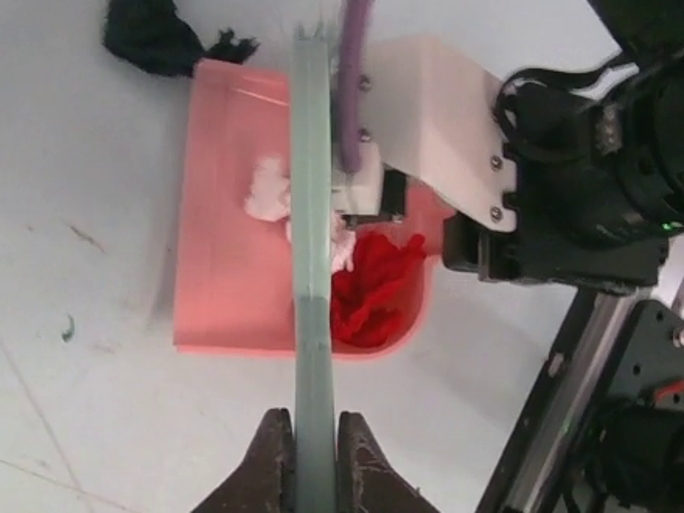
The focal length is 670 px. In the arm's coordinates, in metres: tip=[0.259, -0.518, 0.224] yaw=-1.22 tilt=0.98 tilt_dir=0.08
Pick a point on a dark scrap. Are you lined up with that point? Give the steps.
Dark scrap: pixel (156, 25)
Going straight down, the gripper lands at: (186, 397)
Error right in the image ≈ -0.017 m
Error up in the image ≈ 0.182 m
Image right, in the arm's axes = (cos(yaw), sin(yaw)) = (cos(-1.22), sin(-1.22)) = (0.344, -0.939)
Image up, in the arm's axes = (-sin(yaw), cos(yaw)) = (0.939, 0.344)
Move = error right * image right + error up * image up = -0.017 * (0.344, -0.939) + 0.182 * (0.939, 0.344) = (0.165, 0.079) m
Goal = tip + move = (0.259, -0.518) + (0.165, 0.079) = (0.424, -0.439) m
Length of the move = sqrt(0.165^2 + 0.079^2) = 0.183 m
Lined up (within 0.02 m)? 0.183 >= 0.02, so no
